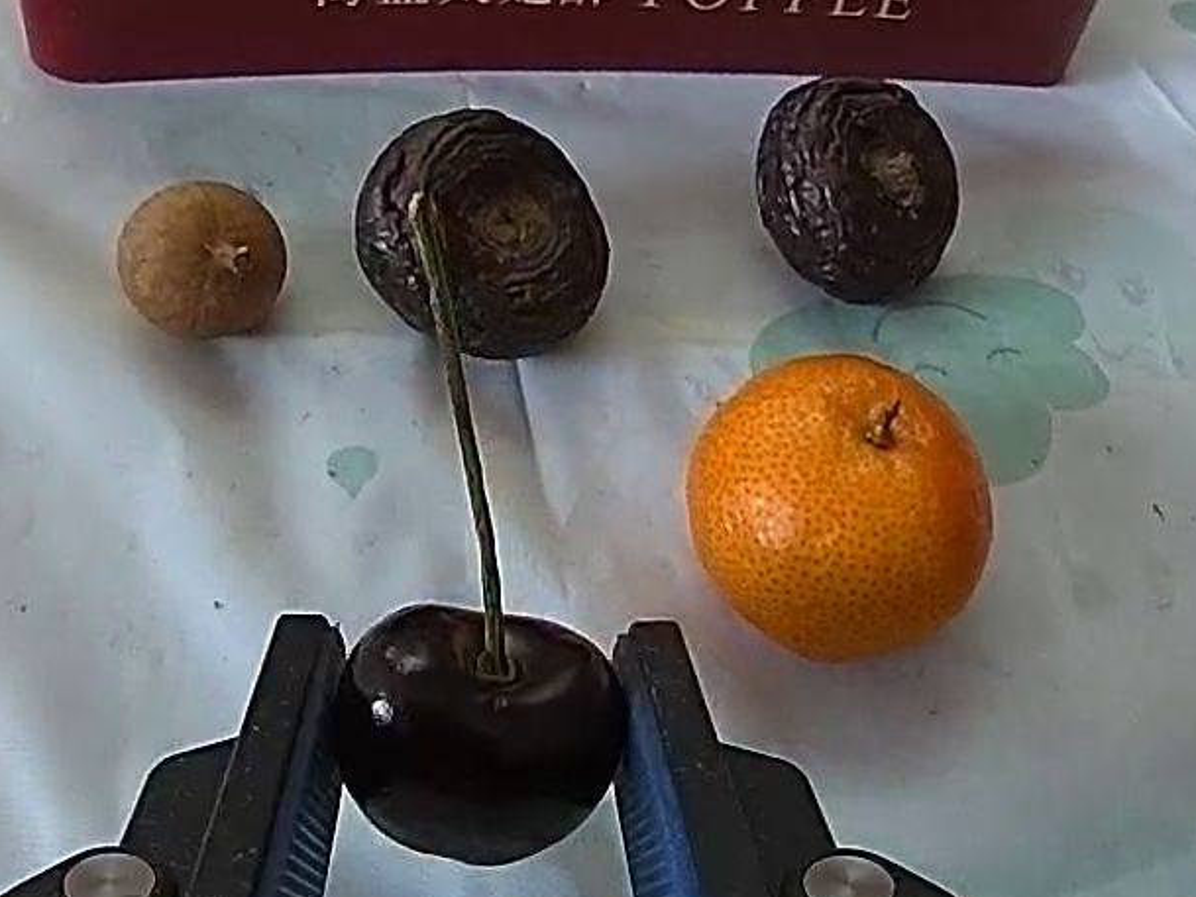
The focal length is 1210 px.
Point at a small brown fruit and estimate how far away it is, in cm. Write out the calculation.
Pixel: (197, 246)
Opposite edges: (114, 260), (285, 260)
Size in the image = 285 - 114 = 171 px
True size ≈ 2.6 cm
Distance = focal length · true size / size in the image = 1210 · 2.6 / 171 = 18.4 cm
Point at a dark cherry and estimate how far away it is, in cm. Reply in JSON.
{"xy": [460, 760], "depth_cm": 10.3}
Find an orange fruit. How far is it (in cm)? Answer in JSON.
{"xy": [831, 485], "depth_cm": 14.2}
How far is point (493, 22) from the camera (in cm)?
22.6
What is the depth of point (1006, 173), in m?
0.231
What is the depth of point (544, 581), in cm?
16.3
